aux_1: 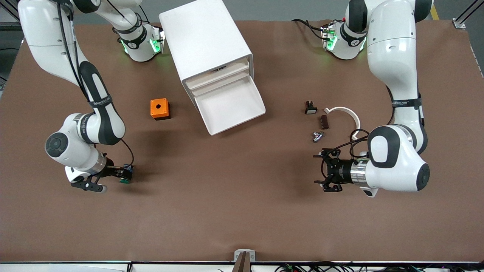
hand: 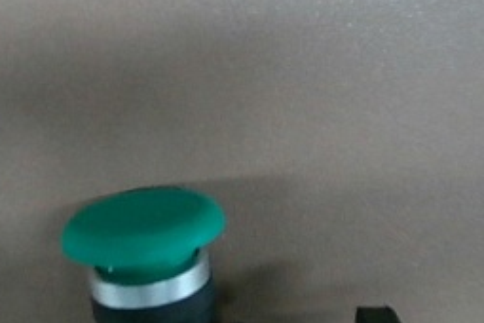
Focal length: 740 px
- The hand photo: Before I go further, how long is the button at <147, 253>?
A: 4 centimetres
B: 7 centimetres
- A
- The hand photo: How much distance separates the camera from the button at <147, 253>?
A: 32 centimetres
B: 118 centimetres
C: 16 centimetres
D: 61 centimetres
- C
